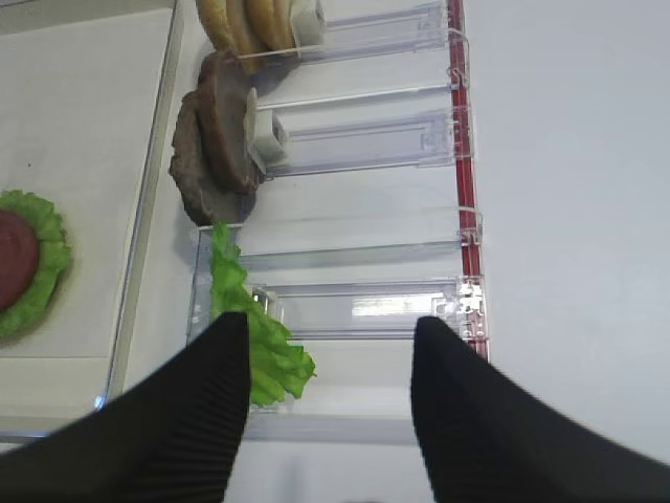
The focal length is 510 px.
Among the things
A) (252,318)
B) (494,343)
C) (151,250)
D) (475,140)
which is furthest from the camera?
(151,250)

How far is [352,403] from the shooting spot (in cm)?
30.5

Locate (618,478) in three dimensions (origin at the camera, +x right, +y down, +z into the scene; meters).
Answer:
(0.031, 0.027, 0.057)

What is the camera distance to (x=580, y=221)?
1.023 feet

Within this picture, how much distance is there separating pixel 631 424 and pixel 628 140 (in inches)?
6.65

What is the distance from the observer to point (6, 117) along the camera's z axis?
1.467 ft

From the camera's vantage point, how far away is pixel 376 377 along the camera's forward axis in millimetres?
307

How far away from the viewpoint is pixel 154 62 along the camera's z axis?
0.43 meters

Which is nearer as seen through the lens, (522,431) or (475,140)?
(522,431)

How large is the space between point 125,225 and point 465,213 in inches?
9.66

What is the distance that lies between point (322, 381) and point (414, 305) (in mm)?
73

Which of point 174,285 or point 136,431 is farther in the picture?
point 174,285

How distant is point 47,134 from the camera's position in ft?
1.41

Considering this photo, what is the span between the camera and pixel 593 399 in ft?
0.91

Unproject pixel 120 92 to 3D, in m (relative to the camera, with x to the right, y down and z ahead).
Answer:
(-0.181, -0.119, 0.429)

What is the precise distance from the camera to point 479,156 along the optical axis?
0.34 metres

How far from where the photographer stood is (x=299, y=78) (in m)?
0.40

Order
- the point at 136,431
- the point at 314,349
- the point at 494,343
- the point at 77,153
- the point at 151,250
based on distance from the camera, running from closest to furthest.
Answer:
the point at 136,431 < the point at 494,343 < the point at 314,349 < the point at 151,250 < the point at 77,153

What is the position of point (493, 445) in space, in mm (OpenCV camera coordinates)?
(20, 28, 68)

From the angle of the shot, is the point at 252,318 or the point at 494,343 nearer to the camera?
the point at 252,318

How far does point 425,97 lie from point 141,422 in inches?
13.06

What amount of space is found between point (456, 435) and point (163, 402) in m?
0.05

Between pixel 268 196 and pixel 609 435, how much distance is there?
25.3 cm
